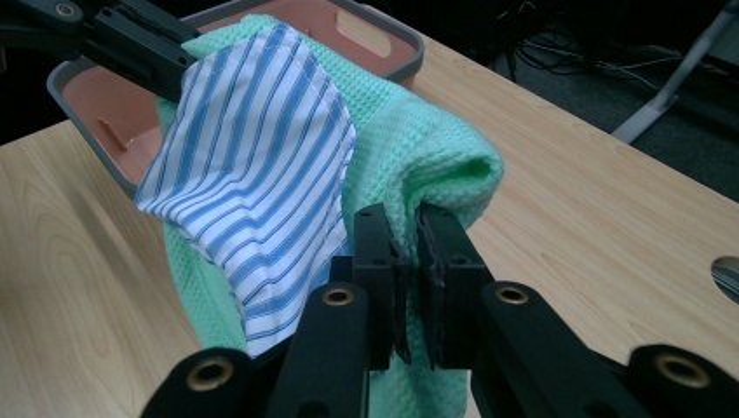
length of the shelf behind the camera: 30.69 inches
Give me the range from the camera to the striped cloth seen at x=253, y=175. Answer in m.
0.12 m
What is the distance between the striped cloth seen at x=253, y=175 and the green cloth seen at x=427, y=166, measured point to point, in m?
0.06 m
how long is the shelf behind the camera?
30.69 inches
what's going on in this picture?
black robot grippers are holding up some fabric, part mint green and part blue-and-white striped, over a wooden table with a pink and grey bin behind it.
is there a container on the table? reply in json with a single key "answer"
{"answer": "yes"}
